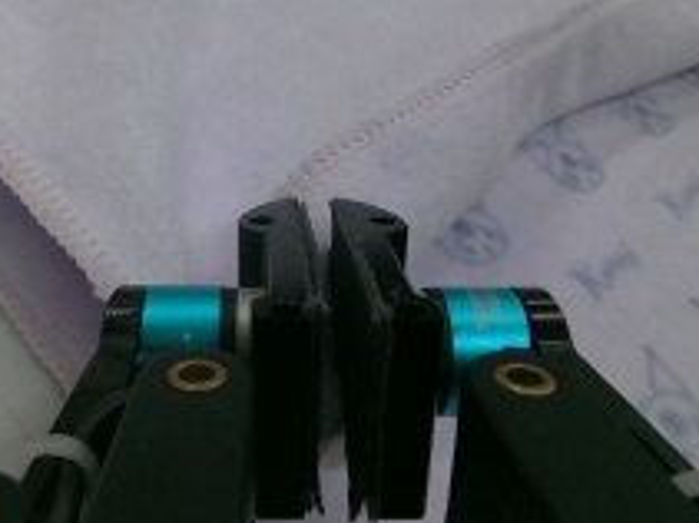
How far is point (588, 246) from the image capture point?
7.76 inches

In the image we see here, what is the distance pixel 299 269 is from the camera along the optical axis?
8.7 cm

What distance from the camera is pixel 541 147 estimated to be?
217mm

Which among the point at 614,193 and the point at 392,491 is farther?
the point at 614,193

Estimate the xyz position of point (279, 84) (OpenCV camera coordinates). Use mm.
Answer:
(-18, -44, 176)

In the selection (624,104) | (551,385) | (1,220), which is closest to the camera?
(551,385)

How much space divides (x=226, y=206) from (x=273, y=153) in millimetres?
27

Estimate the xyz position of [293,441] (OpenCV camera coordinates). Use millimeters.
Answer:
(-7, 20, 81)

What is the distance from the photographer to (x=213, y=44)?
6.96 inches

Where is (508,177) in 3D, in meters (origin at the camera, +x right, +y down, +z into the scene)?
(0.042, -0.023, 0.202)

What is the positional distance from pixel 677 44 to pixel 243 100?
0.570 feet

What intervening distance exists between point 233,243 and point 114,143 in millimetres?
31

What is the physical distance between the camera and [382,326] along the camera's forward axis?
0.259 feet

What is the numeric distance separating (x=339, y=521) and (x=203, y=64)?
113 mm

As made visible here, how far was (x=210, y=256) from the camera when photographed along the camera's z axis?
12.2 centimetres

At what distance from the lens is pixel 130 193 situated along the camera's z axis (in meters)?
0.121

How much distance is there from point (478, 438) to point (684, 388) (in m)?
0.125

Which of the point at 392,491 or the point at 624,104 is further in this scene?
the point at 624,104

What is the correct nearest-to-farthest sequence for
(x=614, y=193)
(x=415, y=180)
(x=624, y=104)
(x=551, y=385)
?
(x=551, y=385) < (x=415, y=180) < (x=614, y=193) < (x=624, y=104)

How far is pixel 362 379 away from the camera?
84 millimetres

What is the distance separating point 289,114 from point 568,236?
0.262 feet

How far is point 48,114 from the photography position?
128 millimetres

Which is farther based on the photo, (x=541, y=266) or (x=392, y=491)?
(x=541, y=266)
